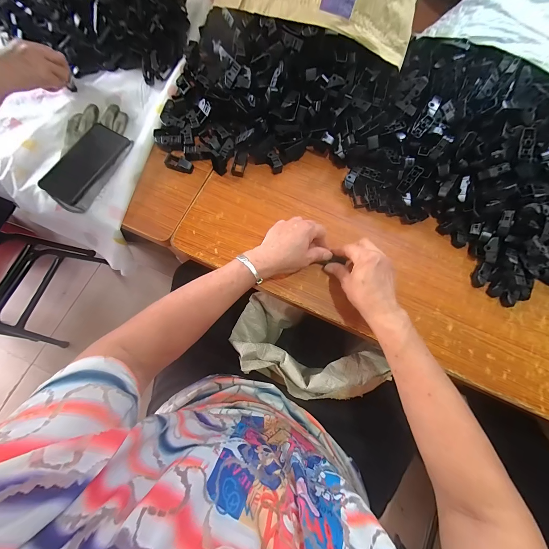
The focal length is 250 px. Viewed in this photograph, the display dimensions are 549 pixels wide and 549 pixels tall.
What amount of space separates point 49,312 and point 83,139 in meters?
0.76

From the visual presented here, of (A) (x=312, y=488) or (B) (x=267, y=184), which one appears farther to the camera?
(B) (x=267, y=184)

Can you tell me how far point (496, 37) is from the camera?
0.40 m

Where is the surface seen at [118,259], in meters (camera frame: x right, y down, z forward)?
(-0.297, -0.028, 0.472)

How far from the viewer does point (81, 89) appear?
51.4 cm

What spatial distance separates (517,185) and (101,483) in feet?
2.10

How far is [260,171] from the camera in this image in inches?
18.93

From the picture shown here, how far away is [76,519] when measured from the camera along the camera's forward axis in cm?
16.8

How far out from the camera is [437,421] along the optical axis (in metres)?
0.28

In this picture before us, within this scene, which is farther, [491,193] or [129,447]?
[491,193]

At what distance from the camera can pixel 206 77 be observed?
47.2 cm

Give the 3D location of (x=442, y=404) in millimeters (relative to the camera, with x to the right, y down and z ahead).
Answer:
(188, 146, 280)

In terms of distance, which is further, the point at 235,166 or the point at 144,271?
the point at 144,271

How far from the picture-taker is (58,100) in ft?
1.64

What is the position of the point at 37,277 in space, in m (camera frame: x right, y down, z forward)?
(-0.705, 0.009, 0.741)

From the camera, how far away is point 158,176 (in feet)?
1.52

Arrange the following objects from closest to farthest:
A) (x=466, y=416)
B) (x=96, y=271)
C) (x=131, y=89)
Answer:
(x=466, y=416), (x=131, y=89), (x=96, y=271)

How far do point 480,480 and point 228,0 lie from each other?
0.81 meters

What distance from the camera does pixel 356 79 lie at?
460mm

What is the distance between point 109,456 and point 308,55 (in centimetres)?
60.8

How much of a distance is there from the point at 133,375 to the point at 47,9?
73.3 centimetres

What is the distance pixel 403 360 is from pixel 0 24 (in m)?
1.01

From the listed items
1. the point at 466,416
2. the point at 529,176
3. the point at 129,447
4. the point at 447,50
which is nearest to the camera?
the point at 129,447
